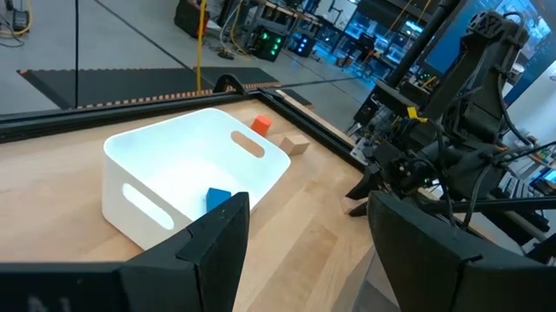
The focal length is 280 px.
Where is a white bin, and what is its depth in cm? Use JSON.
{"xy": [195, 173], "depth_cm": 38.7}
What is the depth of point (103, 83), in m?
1.929
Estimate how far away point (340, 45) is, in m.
4.790
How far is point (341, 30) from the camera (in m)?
4.669
